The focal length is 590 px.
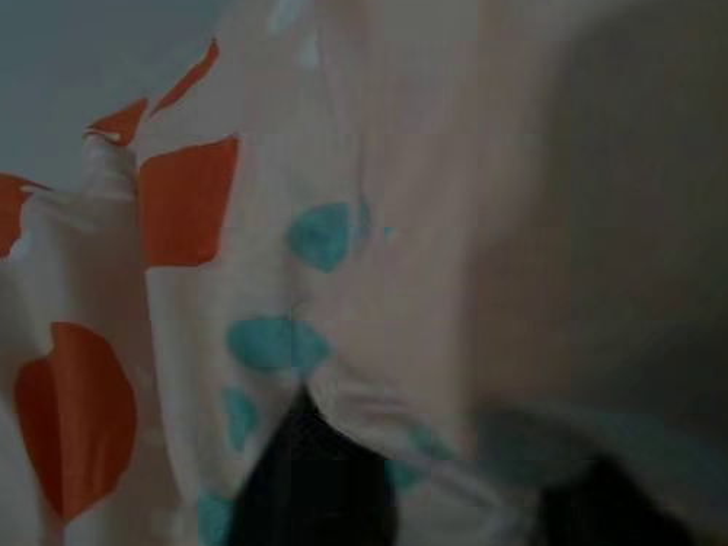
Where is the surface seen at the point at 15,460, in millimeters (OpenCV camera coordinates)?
(-63, 34, 108)

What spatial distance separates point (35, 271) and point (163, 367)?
44mm

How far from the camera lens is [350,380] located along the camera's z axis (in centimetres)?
8.0

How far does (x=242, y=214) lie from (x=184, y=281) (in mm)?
16

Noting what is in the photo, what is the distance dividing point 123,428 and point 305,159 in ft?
0.19

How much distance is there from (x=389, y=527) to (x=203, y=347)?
4.5 cm

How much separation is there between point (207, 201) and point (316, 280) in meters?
0.04

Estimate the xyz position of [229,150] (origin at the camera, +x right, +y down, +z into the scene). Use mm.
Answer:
(-27, -25, 123)

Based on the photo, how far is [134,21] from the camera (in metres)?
0.34

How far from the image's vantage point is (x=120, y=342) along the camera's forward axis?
0.381 ft

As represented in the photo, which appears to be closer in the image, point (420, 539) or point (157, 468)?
point (420, 539)

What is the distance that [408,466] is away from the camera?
0.08 meters

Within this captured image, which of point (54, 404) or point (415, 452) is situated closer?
point (415, 452)

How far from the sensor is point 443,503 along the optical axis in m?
0.08

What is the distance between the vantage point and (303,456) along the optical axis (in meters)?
0.08

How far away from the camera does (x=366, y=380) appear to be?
3.11 inches

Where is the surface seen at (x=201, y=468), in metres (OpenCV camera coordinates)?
(-0.026, 0.031, 0.095)

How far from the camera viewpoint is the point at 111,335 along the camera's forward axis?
0.12 m

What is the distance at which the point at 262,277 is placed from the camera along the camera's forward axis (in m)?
0.10

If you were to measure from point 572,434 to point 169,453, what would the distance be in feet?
0.22
